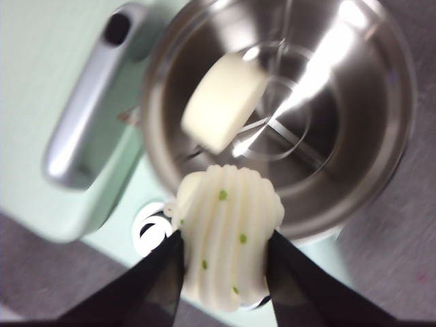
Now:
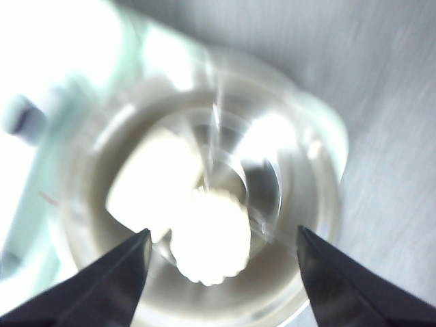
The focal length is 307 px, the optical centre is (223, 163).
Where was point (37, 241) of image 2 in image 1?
[118, 153]
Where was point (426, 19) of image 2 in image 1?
out of view
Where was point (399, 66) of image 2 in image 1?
out of view
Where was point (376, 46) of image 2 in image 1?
out of view
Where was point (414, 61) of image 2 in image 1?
out of view
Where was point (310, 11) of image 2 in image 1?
out of view
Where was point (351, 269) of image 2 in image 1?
on the gripper
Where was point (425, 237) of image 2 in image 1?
out of view
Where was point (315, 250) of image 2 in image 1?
on the gripper
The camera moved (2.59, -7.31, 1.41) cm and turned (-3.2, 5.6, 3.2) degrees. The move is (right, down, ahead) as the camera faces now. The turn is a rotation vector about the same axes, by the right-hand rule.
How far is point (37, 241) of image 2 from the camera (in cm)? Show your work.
Same point in image 1: (118, 153)
Lens distortion: small
Corrected for the turn = (118, 153) rotated by (3.2, -5.6, -3.2) degrees = (82, 142)
Parallax in y = 142 − 241 = -99 px
Pixels from centre = 142 − 163 = -21 px
Depth = (focal length × move down − pixels from centre × move ahead) / parallax = (307 × (-7.31) − (-21) × 1.41) / (-99) = (-2244.17 − (-29.61)) / (-99) = -2214.56 / (-99) = 22.4 cm
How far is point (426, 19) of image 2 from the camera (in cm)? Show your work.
Same point in image 1: out of view, so can't triangulate
Depth ≈ 28.2 cm
